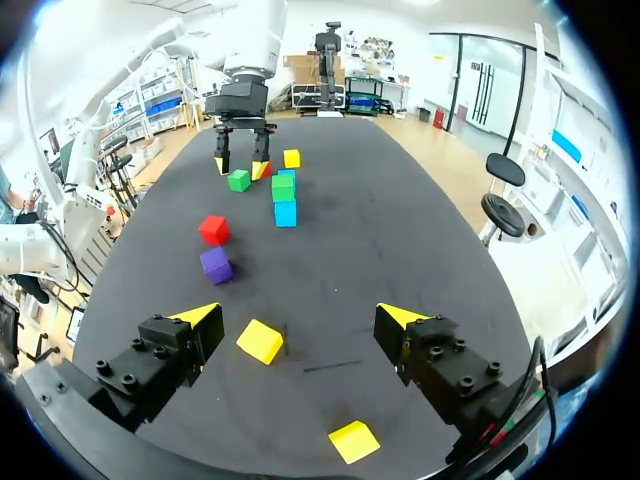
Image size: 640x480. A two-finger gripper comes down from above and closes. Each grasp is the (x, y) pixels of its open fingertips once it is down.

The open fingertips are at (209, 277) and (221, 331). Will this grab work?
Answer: No

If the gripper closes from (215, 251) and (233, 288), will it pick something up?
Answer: Yes

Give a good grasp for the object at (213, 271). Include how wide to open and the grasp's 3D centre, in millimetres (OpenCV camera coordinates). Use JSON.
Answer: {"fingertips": [[201, 278], [238, 261]], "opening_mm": 52, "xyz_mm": [-108, 47, 245]}

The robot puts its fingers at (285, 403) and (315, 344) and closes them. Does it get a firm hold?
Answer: No

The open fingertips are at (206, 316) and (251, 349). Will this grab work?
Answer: No

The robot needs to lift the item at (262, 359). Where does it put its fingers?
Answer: [[243, 363], [279, 325]]

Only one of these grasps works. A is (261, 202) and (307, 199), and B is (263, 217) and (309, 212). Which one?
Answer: A

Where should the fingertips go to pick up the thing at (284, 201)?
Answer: [[266, 202], [302, 200]]

